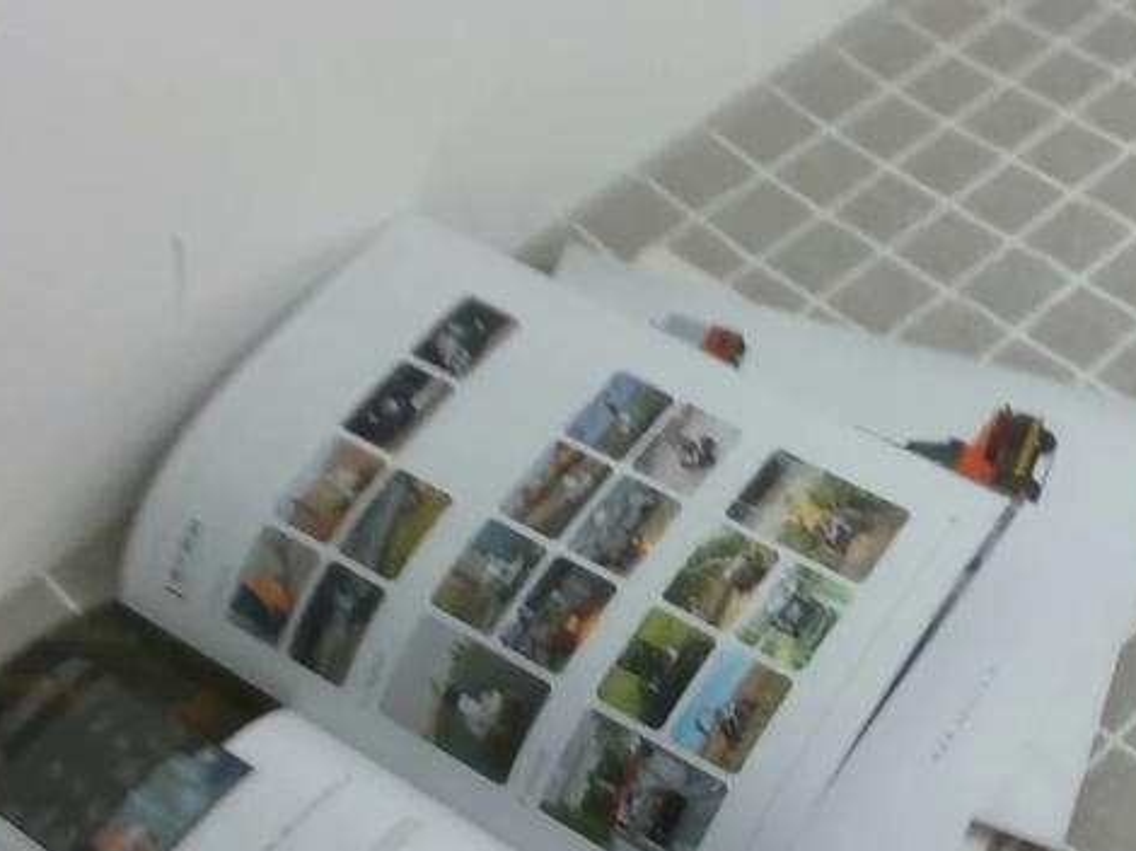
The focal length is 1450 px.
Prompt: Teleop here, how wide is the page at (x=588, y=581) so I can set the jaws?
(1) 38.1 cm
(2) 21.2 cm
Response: (2)

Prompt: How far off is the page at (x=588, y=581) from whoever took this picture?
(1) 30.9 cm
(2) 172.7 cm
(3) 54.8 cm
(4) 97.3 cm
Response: (3)

